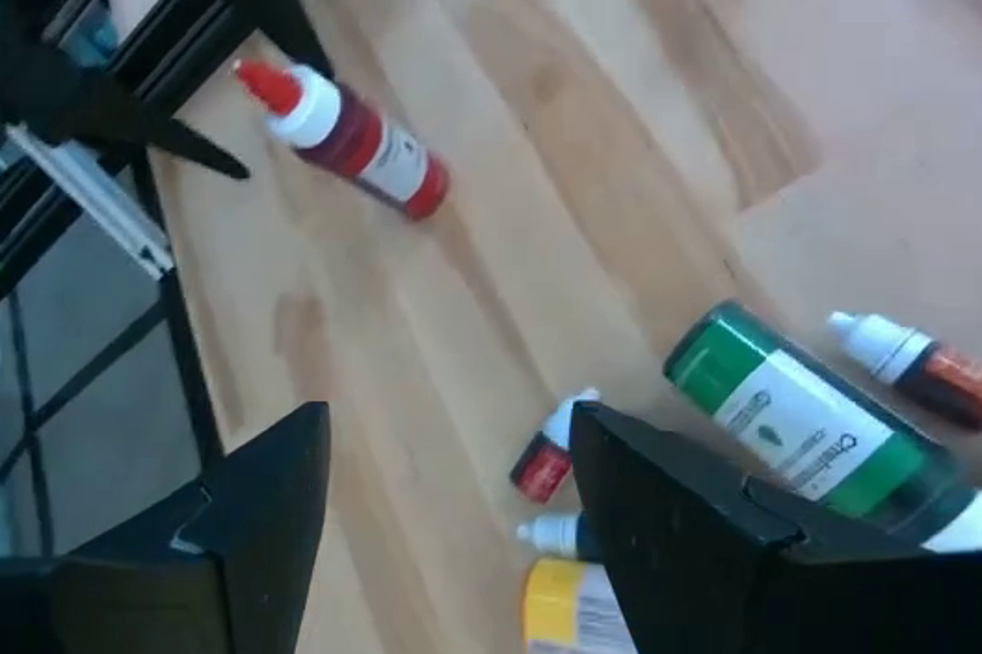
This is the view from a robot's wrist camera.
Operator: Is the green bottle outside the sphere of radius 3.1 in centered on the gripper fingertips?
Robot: Yep.
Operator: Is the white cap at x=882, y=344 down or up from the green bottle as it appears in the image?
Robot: Up.
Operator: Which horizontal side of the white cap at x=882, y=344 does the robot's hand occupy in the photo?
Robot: Left.
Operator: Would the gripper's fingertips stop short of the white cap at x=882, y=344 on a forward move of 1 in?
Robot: Yep.
